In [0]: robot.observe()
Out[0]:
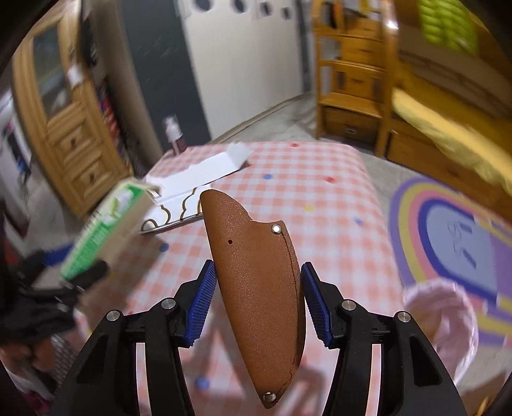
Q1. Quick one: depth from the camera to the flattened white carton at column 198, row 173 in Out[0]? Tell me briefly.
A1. 35 centimetres or so.

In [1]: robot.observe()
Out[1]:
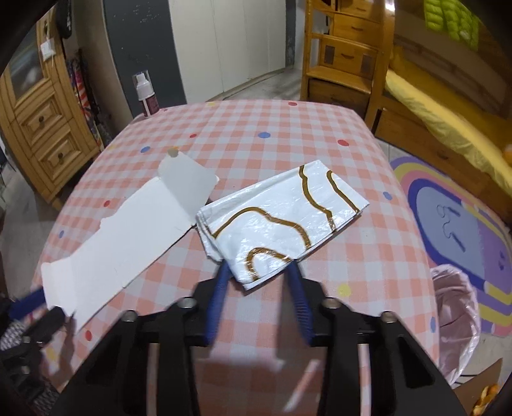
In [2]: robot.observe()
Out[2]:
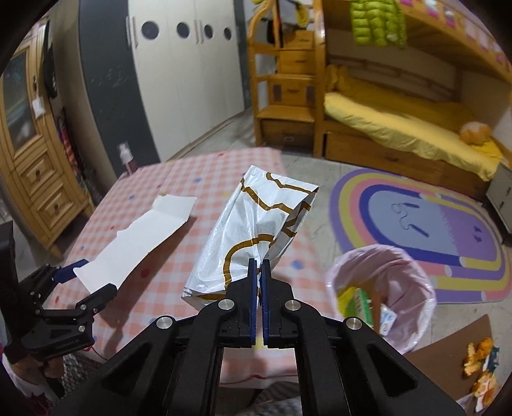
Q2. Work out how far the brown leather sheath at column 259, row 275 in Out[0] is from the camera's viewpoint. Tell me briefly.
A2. Approximately 12 centimetres.

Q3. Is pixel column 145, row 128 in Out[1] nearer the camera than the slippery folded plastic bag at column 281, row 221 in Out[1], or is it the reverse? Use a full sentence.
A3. The slippery folded plastic bag at column 281, row 221 in Out[1] is closest.

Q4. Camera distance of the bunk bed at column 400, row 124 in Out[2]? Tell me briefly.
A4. Roughly 92 centimetres from the viewpoint.

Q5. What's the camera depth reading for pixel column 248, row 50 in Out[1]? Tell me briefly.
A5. About 121 centimetres.

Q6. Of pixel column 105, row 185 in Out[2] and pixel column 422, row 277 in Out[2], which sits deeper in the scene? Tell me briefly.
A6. Farther: pixel column 105, row 185 in Out[2]

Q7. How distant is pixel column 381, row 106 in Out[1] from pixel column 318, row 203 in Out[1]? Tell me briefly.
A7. Straight line: 112 centimetres.

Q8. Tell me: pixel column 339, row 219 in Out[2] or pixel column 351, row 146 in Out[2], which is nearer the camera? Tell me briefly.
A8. Pixel column 339, row 219 in Out[2] is in front.

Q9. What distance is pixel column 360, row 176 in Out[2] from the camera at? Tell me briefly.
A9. 111 centimetres or so.

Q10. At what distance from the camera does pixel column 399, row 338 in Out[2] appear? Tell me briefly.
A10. Its depth is about 31 centimetres.

